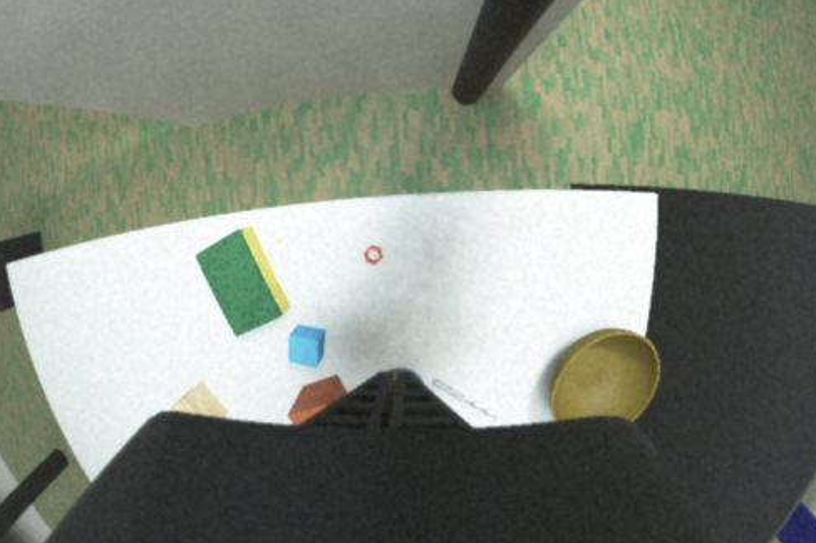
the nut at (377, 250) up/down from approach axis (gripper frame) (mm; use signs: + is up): +8
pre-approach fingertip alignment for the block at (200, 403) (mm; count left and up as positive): [+249, -161]
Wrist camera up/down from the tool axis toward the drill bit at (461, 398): down
